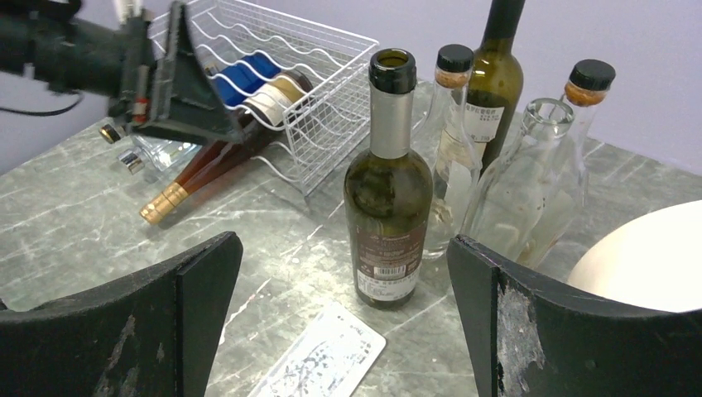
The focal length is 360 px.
Input: What is the distance between the camera and the brown wine bottle located at (217, 164)?
Output: 52.4cm
Input: How far does the camera sit from the uncorked green bottle located at (389, 207)?
Output: 27.6cm
Input: depth of pixel (101, 367)
Output: 7.0cm
Input: Answer this for the image: pixel (615, 111) closer to the camera than pixel (577, 362)? Reply YES or NO.
Output: NO
Input: what is distance of pixel (60, 330) to the camera
Output: 6.1cm
Input: How far off is pixel (505, 98) from whoever took this picture?
Output: 36.2cm
Input: what is distance between pixel (448, 378) and pixel (577, 362)
Output: 34.5cm
